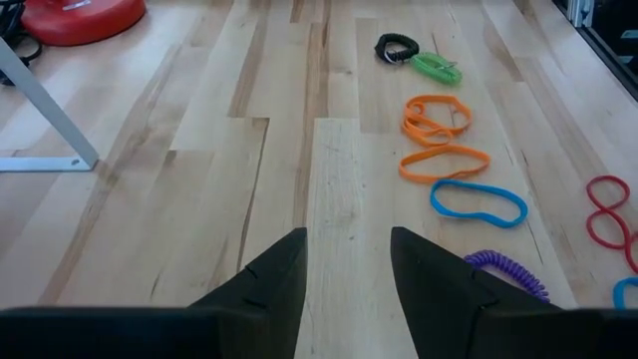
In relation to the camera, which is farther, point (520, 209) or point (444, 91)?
point (444, 91)

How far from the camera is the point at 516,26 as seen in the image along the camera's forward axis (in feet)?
1.350

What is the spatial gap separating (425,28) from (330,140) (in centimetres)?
23.4

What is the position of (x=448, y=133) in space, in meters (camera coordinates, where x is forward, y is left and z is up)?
(0.290, -0.114, 0.045)

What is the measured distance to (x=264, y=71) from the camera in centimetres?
36.5

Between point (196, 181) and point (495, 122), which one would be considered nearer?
point (196, 181)

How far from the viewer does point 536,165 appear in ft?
0.895

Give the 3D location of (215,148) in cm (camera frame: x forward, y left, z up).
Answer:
(29.5, 9.7, 3.2)

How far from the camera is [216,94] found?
0.343 m

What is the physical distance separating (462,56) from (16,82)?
1.336 feet

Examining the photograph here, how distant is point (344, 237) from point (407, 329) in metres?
0.073

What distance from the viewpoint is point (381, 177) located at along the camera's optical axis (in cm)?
26.9

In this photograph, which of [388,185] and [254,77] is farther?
[254,77]

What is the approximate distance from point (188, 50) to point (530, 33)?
42.7 centimetres

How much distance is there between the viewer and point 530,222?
0.240 metres

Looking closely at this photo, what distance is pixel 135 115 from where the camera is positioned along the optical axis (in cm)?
32.6

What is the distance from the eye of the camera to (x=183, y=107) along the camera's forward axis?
0.332m

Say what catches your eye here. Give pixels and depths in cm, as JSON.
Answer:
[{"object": "ribbed purple coil", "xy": [508, 271], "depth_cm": 21.2}]
